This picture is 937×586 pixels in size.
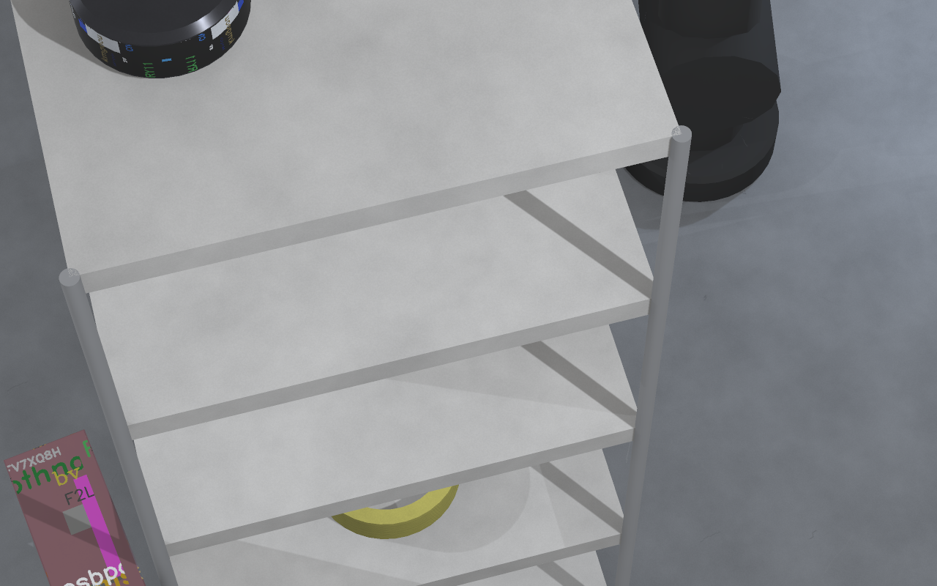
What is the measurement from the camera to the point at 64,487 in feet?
4.506

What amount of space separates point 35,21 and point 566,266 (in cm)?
30.6

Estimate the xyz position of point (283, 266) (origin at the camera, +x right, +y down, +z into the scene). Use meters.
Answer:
(-0.098, -0.014, 1.226)

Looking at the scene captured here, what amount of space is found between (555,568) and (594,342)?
1.031ft

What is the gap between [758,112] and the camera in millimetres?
1720

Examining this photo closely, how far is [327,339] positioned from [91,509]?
24.3cm

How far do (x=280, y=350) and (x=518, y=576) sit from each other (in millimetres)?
492

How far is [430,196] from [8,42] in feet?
2.997

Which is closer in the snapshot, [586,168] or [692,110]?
[586,168]

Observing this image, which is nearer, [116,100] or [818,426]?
[116,100]

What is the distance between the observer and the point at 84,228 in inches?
41.59

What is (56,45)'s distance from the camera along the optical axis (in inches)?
43.54

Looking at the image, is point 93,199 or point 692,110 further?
point 692,110

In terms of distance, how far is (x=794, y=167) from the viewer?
182.7cm

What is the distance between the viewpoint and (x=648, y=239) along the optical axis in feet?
5.894

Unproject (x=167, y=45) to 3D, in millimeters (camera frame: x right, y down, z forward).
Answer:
(-139, -114, 1069)

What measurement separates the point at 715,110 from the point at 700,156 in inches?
3.19

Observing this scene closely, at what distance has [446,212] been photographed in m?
1.241

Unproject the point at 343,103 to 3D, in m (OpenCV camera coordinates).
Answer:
(-0.059, -0.089, 1.088)

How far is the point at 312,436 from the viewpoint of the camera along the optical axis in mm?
1351

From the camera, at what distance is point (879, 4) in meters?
1.902
